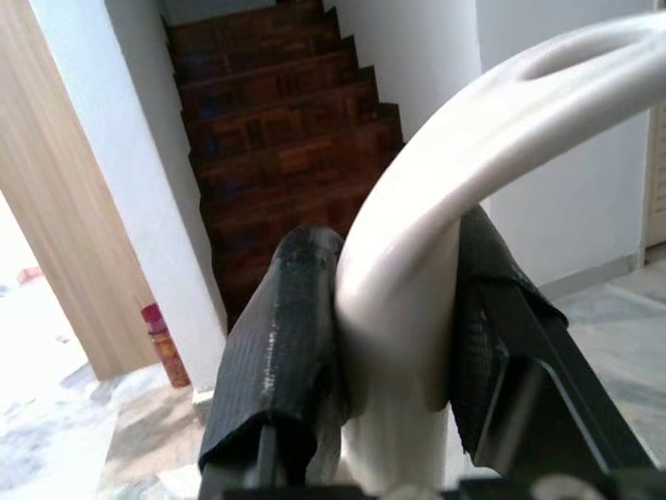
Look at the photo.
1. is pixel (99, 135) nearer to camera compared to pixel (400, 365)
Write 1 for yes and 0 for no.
0
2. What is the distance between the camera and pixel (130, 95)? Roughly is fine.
roughly 0.95 m
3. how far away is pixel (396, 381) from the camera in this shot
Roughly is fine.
roughly 0.07 m
